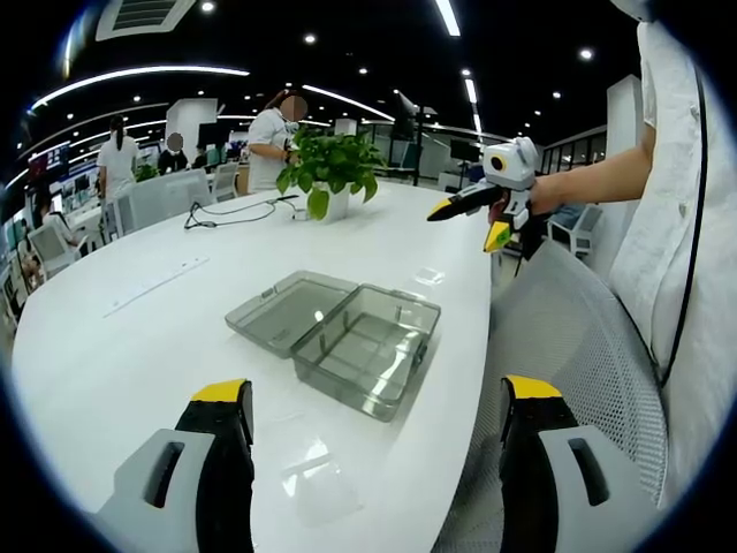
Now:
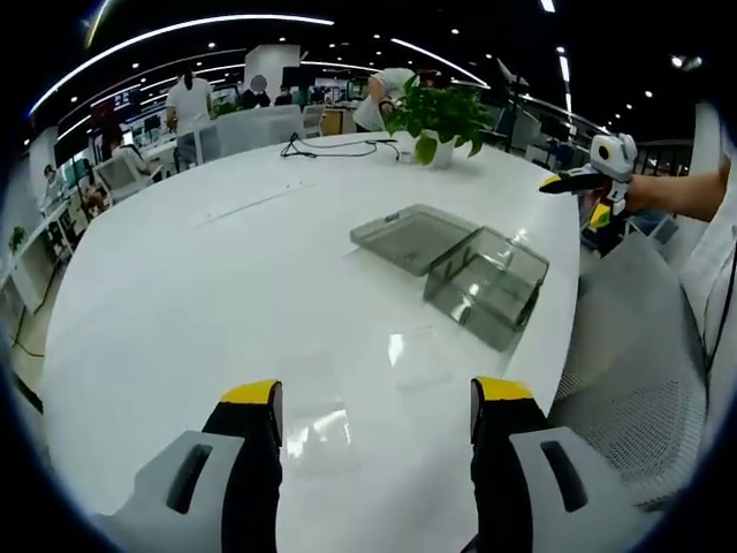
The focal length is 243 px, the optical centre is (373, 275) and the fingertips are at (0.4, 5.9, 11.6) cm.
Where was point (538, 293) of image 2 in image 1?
[427, 347]
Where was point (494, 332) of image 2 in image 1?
[379, 401]
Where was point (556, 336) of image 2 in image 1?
[464, 386]
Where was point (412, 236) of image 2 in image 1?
[290, 310]
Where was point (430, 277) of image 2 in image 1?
[295, 359]
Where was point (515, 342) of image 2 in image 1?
[408, 405]
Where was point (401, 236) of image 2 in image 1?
[277, 312]
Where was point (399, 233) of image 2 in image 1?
[276, 308]
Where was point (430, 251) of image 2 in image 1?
[300, 327]
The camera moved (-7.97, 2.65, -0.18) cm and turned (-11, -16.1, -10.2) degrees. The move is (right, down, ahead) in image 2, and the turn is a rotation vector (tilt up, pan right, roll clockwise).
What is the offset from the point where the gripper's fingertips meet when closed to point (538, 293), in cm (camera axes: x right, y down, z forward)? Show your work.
Match in image 1: (427, 347)
Lens distortion: too large to triangulate
Depth ≈ 23.3 cm
Right of the camera ≈ 19.0 cm
Down from the camera ≈ 2.0 cm
Offset = (right, down, depth) − fingertips = (19.0, 2.0, 23.3) − (0.4, 5.9, 11.6) = (18.6, -3.9, 11.7) cm
Between the fingers? no
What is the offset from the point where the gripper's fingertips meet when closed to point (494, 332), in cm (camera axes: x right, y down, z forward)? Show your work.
Match in image 1: (379, 401)
Lens distortion: too large to triangulate
Depth ≈ 21.2 cm
Right of the camera ≈ 11.8 cm
Down from the camera ≈ 5.5 cm
Offset = (right, down, depth) − fingertips = (11.8, 5.5, 21.2) − (0.4, 5.9, 11.6) = (11.4, -0.4, 9.6) cm
Between the fingers? no
